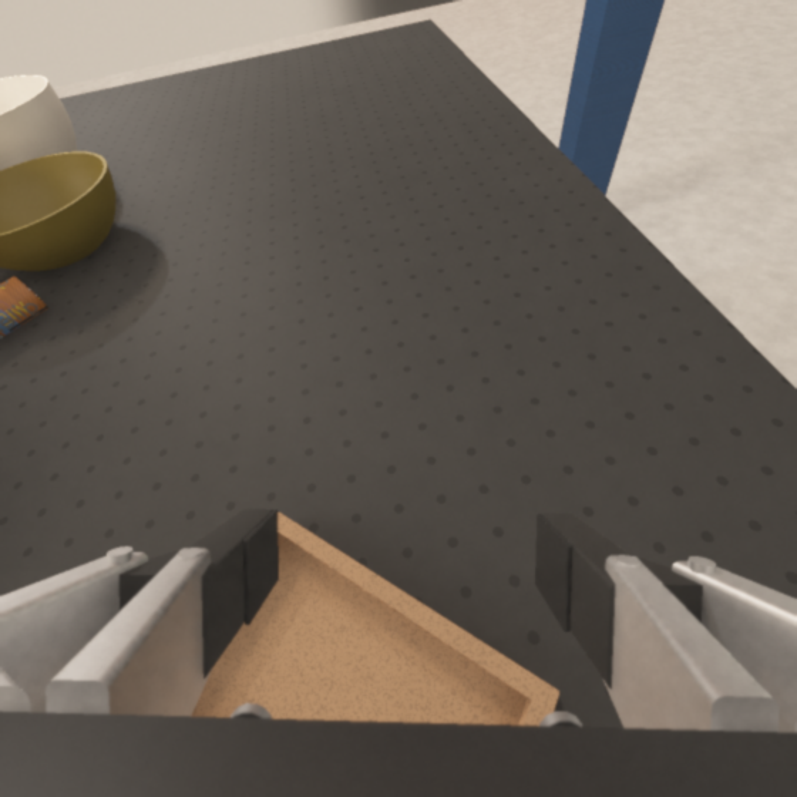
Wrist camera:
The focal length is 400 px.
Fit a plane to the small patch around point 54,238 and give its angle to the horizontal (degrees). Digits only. 67
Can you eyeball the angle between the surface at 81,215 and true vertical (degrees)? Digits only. 19
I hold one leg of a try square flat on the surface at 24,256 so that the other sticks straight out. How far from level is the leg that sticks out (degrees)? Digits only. 29
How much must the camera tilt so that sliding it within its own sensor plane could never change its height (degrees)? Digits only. 36
